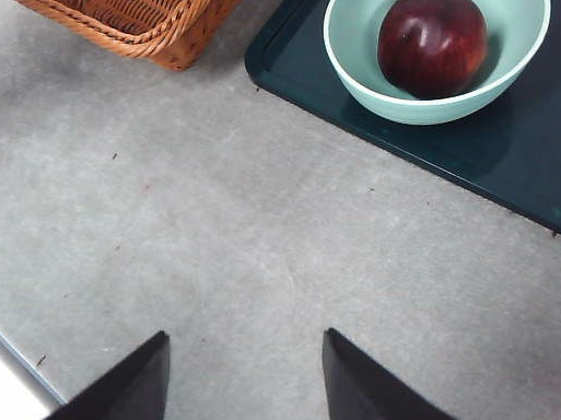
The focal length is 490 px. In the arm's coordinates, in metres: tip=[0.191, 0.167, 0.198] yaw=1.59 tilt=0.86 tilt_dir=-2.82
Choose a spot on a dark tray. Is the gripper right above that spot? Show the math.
Dark tray: pixel (515, 152)
Where the gripper would land: (346, 410)
Gap right in the picture ≈ 0.112 m
Gap up in the picture ≈ 0.144 m
Picture right, in the arm's axes = (cos(yaw), sin(yaw)) = (cos(1.59), sin(1.59)) = (-0.019, 1.000)
Picture up, in the arm's axes = (-sin(yaw), cos(yaw)) = (-1.000, -0.019)
Move = gap right × picture right + gap up × picture up = 0.112 × (-0.019, 1.000) + 0.144 × (-1.000, -0.019) = (-0.146, 0.109) m
Target = tip + move = (0.191, 0.167) + (-0.146, 0.109) = (0.045, 0.276) m
Length of the move = √((-0.146)² + 0.109²) = 0.182 m
Lined up (within 0.02 m)? 0.182 ≥ 0.02, so no
